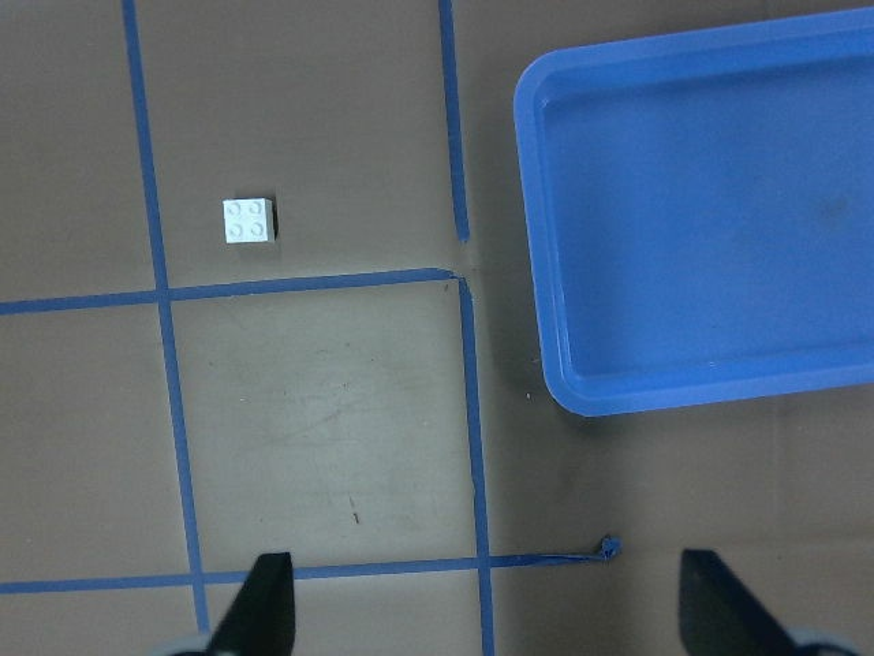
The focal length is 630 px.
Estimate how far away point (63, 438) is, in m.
0.52
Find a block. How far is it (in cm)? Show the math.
Pixel: (247, 217)
Edges: (224, 222), (272, 219)
Size in the image = √((272 - 224)² + (222 - 219)²) = 48 px
True size ≈ 3.7 cm
Depth = focal length × true size / size in the image = 630 × 3.7 / 48 = 48.6 cm
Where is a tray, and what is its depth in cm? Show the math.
Pixel: (697, 164)
Edges: (690, 32), (732, 398)
Size in the image = √((732 - 690)² + (398 - 32)²) = 368 px
True size ≈ 26.3 cm
Depth = focal length × true size / size in the image = 630 × 26.3 / 368 = 45.0 cm
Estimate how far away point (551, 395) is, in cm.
50.6
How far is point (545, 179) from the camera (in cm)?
48.4
